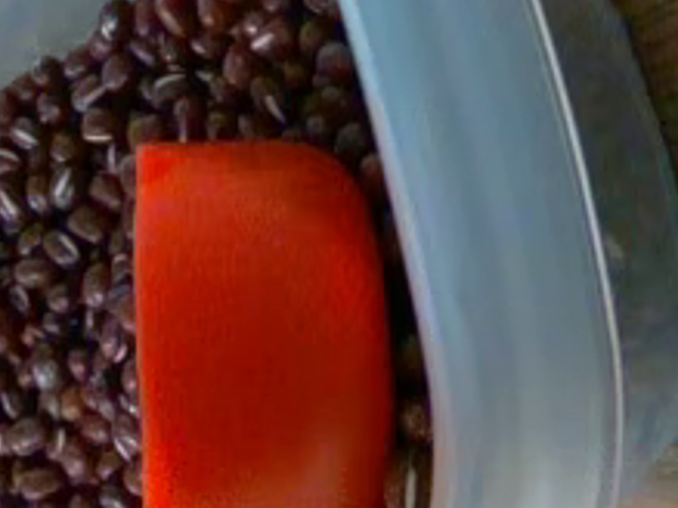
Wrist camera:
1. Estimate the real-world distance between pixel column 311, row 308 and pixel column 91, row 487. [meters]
about 0.070 meters
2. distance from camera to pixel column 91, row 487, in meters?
about 0.155 meters
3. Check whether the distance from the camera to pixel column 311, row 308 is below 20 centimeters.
yes
